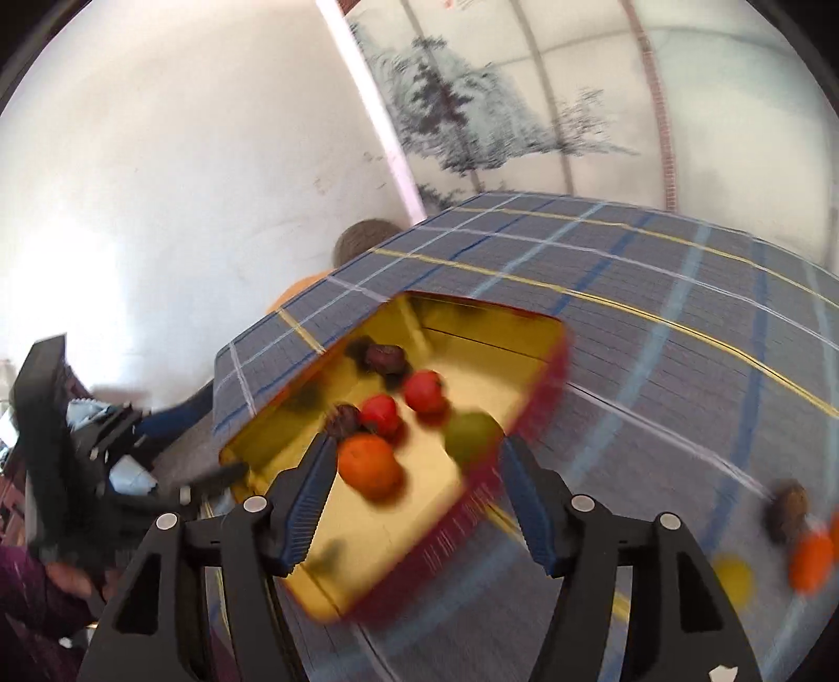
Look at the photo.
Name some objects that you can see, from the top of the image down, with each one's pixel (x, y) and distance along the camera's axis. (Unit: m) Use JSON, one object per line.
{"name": "dark purple fruit", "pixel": [384, 359], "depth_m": 0.280}
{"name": "red fruit", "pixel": [423, 392], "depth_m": 0.233}
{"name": "red fruit", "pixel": [379, 413], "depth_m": 0.230}
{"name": "dark purple fruit", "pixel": [343, 421], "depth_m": 0.238}
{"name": "green fruit", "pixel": [469, 436], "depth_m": 0.192}
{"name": "orange fruit", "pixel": [367, 463], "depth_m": 0.194}
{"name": "red and gold box", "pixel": [364, 562], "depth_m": 0.168}

